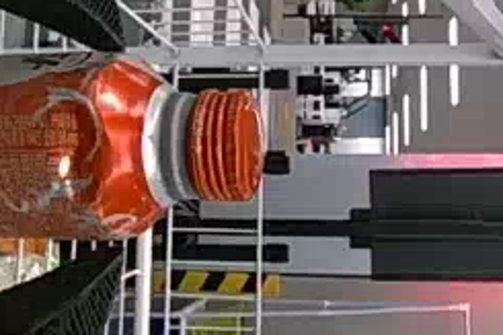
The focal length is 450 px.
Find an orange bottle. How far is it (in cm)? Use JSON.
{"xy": [70, 146], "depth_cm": 12.7}
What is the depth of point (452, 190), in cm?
128.4
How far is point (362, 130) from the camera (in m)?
9.037
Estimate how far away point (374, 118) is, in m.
9.043
